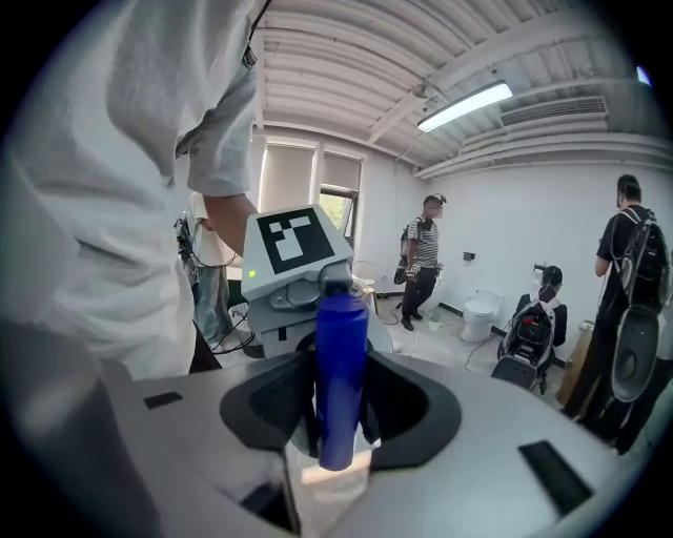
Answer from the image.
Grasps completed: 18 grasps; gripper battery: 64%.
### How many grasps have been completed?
18 grasps.

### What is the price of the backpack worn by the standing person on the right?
The price of the backpack cannot be determined from the photo.

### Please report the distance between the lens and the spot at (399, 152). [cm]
235cm

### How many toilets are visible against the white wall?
One.

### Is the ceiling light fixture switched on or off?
Switched on.

